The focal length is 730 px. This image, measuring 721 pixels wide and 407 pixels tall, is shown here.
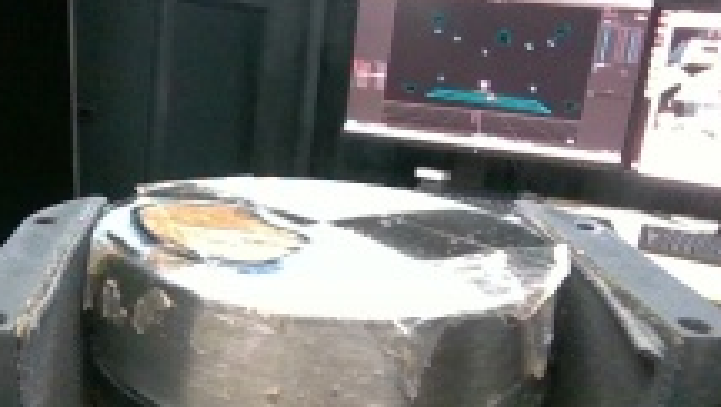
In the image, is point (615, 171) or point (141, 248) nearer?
point (141, 248)

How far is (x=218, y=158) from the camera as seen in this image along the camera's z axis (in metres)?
1.681

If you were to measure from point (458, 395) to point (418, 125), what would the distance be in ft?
5.256

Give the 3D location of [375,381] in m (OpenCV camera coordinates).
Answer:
(0.001, 0.017, 0.069)

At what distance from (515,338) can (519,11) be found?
1.587 m

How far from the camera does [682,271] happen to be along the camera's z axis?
4.120ft

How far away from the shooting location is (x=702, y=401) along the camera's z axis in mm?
76

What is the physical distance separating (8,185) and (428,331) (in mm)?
1310

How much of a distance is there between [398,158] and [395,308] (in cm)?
174.7

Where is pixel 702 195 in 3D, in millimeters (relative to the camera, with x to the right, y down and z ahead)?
(681, -17, 1597)

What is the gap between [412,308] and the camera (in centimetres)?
7.2

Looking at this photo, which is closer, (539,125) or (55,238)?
(55,238)

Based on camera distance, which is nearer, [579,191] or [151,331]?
[151,331]

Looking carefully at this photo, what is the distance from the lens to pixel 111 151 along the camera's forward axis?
1.349 metres

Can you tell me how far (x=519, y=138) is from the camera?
1619mm

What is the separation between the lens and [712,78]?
1.495 meters

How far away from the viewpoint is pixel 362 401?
2.72 inches

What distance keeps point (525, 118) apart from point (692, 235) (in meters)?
0.387

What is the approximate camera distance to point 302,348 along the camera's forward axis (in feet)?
0.222

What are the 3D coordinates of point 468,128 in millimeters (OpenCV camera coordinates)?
(228, -164, 1638)

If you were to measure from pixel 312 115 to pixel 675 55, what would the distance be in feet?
2.657
